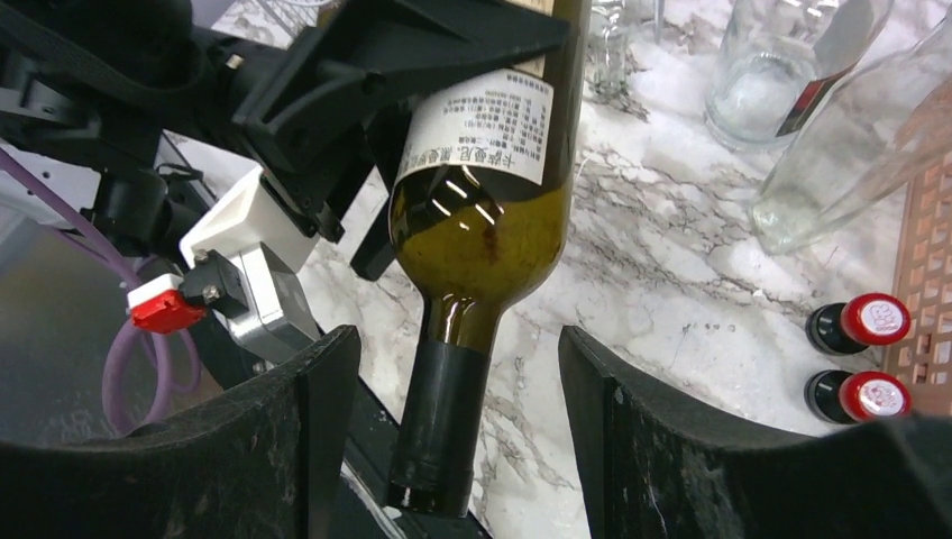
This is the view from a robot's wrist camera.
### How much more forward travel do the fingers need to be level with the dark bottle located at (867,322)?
around 0.098 meters

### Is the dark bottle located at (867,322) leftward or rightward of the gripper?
right

